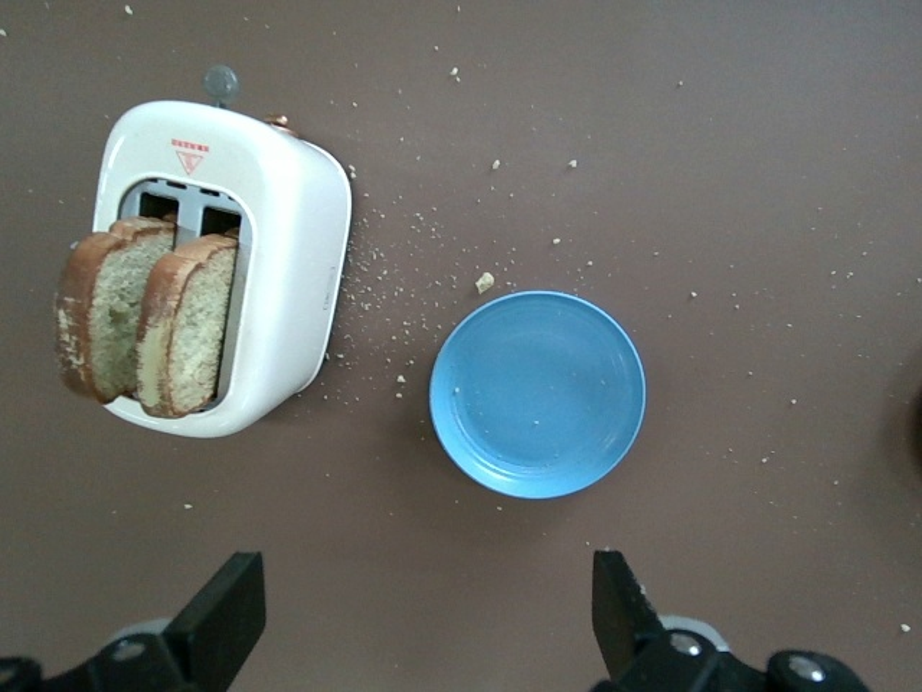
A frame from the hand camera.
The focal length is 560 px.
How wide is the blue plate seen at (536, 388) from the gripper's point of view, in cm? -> about 19.7 cm
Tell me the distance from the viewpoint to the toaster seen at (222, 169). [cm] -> about 34.7 cm
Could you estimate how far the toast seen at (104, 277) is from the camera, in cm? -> about 30.5 cm
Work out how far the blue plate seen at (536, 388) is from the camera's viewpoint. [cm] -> about 53.0 cm
